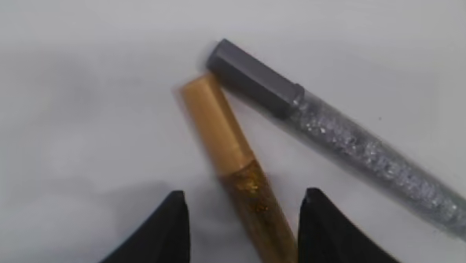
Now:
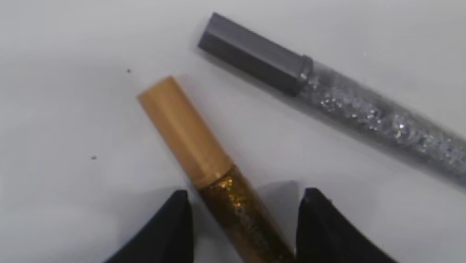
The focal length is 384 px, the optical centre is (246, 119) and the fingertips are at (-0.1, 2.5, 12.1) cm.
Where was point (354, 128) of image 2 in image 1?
[332, 152]
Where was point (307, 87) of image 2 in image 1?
[298, 112]
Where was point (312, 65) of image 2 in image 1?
[303, 94]
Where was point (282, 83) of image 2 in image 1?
[276, 106]
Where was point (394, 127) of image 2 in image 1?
[366, 153]
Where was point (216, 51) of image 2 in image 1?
[220, 72]
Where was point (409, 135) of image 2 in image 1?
[378, 162]
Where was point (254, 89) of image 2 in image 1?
[249, 109]
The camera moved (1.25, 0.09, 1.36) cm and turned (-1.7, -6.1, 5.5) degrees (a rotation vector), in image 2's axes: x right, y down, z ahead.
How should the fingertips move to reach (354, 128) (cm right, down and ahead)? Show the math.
In image 1: (332, 152)
Lens distortion: small
With the camera's turn undone = (332, 152) rotated by (1.7, 6.1, -5.5) degrees = (378, 131)
Shift in x = 378 - 354 = 24 px
Pixels from centre = 378 - 246 = 132 px
Depth = (focal length × move right - pixels from centre × move ahead) / shift = (384 × 1.25 - 132 × 1.36) / 24 = (480 - 179.52) / 24 = 300.48 / 24 = 12.5 cm
Right of the camera = (x - centre x) × depth / focal length = (354 - 246) × 12.5 / 384 = 3.5 cm
Down from the camera = (y - centre y) × depth / focal length = (128 - 119) × 12.5 / 384 = 0.3 cm
Offset = (right, down, depth) - fingertips = (3.5, 0.3, 12.5) - (-0.1, 2.5, 12.1) = (3.6, -2.2, 0.4) cm
Between the fingers? no
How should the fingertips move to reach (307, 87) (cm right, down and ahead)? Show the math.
In image 1: (298, 112)
Lens distortion: small
With the camera's turn undone = (298, 112) rotated by (1.7, 6.1, -5.5) degrees = (339, 93)
Shift in x = 339 - 307 = 32 px
Pixels from centre = 339 - 246 = 93 px
Depth = (focal length × move right - pixels from centre × move ahead) / shift = (384 × 1.25 - 93 × 1.36) / 32 = (480 - 126.48) / 32 = 353.52 / 32 = 11.0 cm
Right of the camera = (x - centre x) × depth / focal length = (307 - 246) × 11.0 / 384 = 1.7 cm
Down from the camera = (y - centre y) × depth / focal length = (87 - 119) × 11.0 / 384 = -0.9 cm
Offset = (right, down, depth) - fingertips = (1.7, -0.9, 11.0) - (-0.1, 2.5, 12.1) = (1.8, -3.4, -1.1) cm
Between the fingers? no
